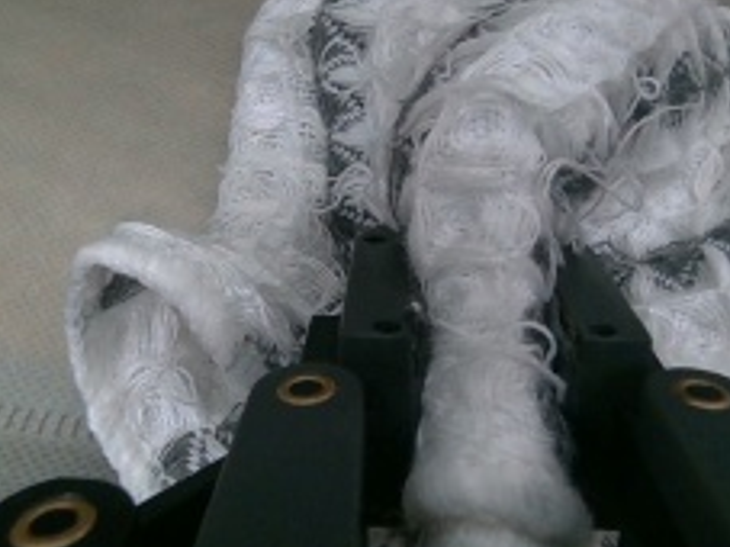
[INFO] the white-and-grey woven cloth at pixel (628,149) depth (inches): 4.5
[INFO] real distance the spot at pixel (683,146) to the white-and-grey woven cloth at pixel (628,149) (inches): 0.5
[INFO] the spot at pixel (683,146)/the spot at pixel (246,316) closer to camera: spot at pixel (246,316)
[INFO] the spot at pixel (522,271) distance from viewpoint (inches): 3.5
[INFO] the spot at pixel (432,111) depth (from camera) (inches): 4.2
